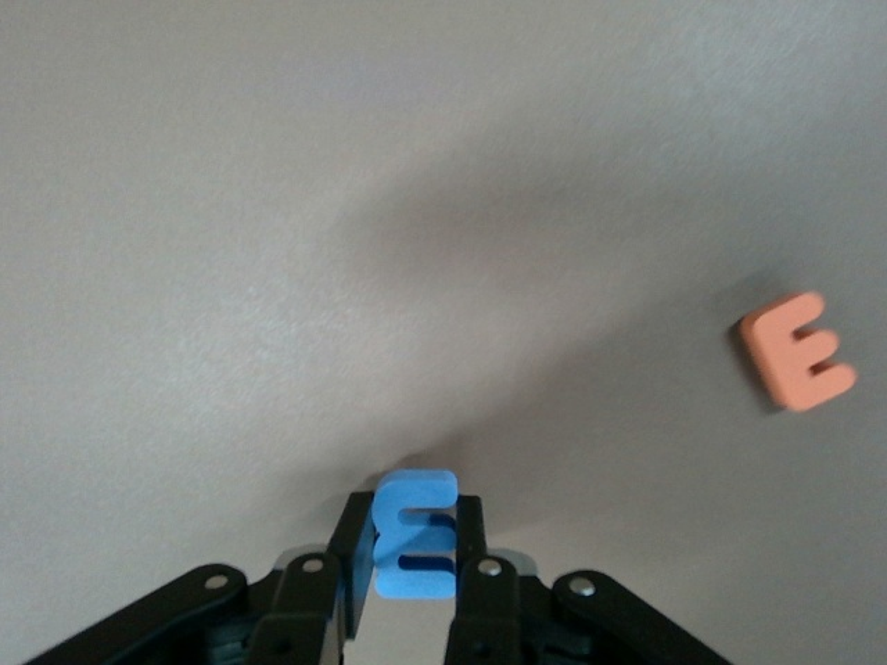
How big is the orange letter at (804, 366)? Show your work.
True size ~ 3.3 cm
Edge pixels: (775, 303), (821, 402)
Size in the image = sqrt((821 - 775)**2 + (402 - 303)**2) = 109 px
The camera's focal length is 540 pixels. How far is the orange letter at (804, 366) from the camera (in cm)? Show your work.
Distance = focal length * true size / size in the image = 540 * 3.3 / 109 = 16.3 cm
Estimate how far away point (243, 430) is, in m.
0.17
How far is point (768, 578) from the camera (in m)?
0.17
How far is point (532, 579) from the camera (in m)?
0.12
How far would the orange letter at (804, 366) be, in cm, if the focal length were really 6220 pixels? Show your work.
Distance = focal length * true size / size in the image = 6220 * 3.3 / 109 = 188.3 cm
